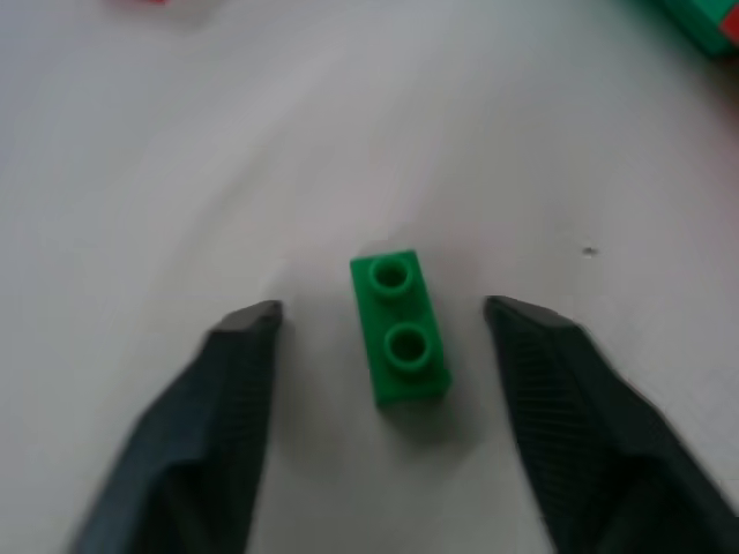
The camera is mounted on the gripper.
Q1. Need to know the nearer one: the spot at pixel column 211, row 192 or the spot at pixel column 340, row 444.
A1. the spot at pixel column 340, row 444

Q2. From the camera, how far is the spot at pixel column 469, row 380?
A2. 0.098 meters

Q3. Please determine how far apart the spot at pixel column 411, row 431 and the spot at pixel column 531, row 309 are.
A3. 0.036 meters

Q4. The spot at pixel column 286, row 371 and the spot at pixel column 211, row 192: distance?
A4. 0.054 meters

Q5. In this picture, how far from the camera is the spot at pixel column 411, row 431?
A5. 0.094 meters

